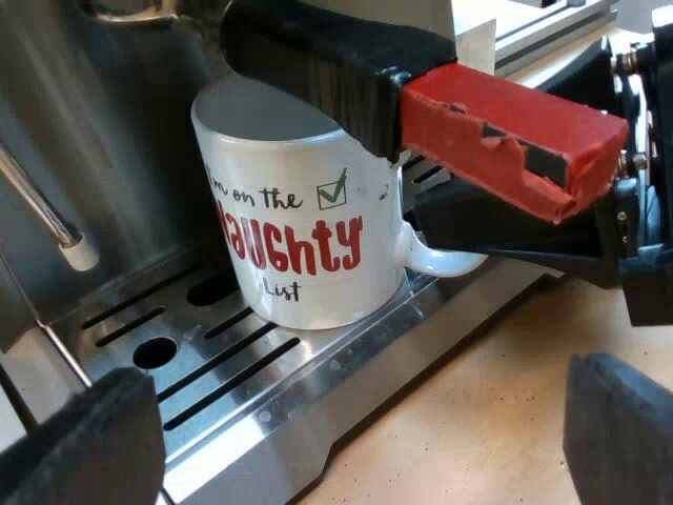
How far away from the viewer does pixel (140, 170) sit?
0.306 m
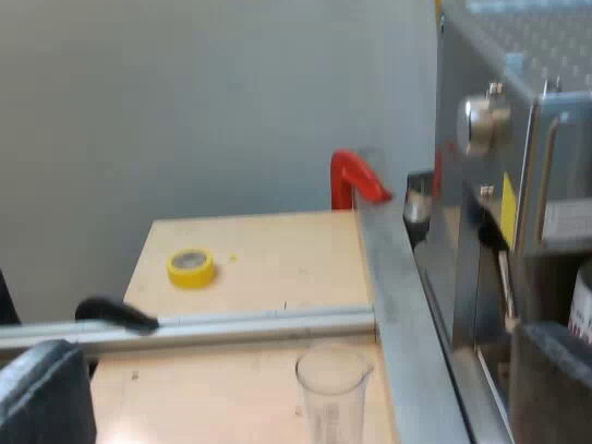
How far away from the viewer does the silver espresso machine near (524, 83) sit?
0.368 m
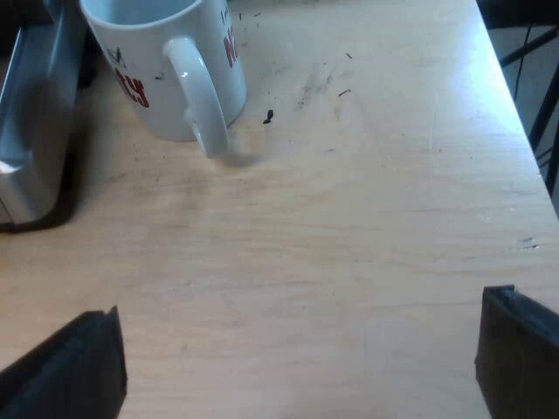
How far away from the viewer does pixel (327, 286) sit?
0.297 m
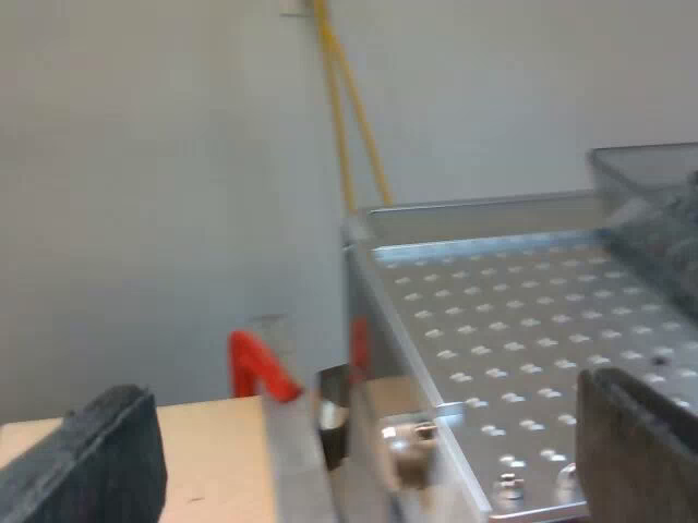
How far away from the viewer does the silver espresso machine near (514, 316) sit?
0.350 m
